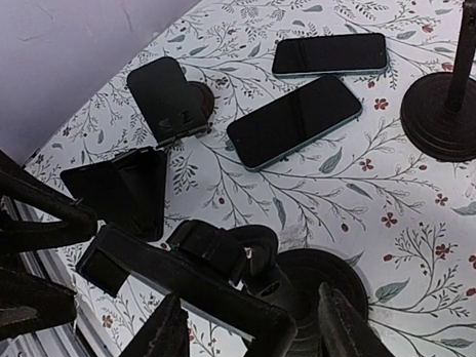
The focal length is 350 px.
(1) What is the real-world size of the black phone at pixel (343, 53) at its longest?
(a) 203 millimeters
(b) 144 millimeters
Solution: b
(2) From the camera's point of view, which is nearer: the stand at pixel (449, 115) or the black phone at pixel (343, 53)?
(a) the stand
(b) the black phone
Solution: a
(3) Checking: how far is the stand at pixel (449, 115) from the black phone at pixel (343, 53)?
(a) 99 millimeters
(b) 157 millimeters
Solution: b
